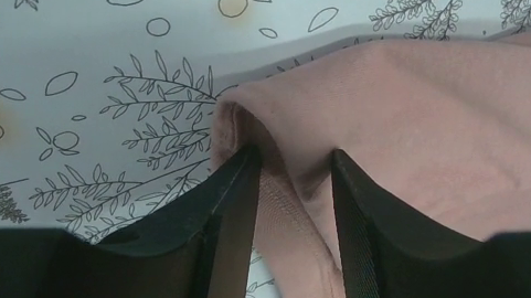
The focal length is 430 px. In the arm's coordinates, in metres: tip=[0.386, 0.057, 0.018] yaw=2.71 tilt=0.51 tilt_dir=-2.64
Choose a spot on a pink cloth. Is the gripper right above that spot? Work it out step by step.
Pink cloth: pixel (526, 130)
Spot straight below the gripper: (290, 156)
Error right in the picture: about 0.101 m
Error up in the picture: about -0.007 m, after correcting for the viewing angle (in raw pixels, the point is above the landing spot)
Picture right, in the arm's axes = (cos(yaw), sin(yaw)) = (cos(2.71), sin(2.71)) = (-0.908, 0.418)
Picture up, in the arm's axes = (-sin(yaw), cos(yaw)) = (-0.418, -0.908)
Move = error right * picture right + error up * picture up = 0.101 * (-0.908, 0.418) + (-0.007) * (-0.418, -0.908) = (-0.089, 0.049) m
New position = tip + move = (0.386, 0.057) + (-0.089, 0.049) = (0.297, 0.106) m
Length of the move = sqrt((-0.089)^2 + 0.049^2) = 0.102 m
Lined up (within 0.02 m)? 0.102 >= 0.02, so no
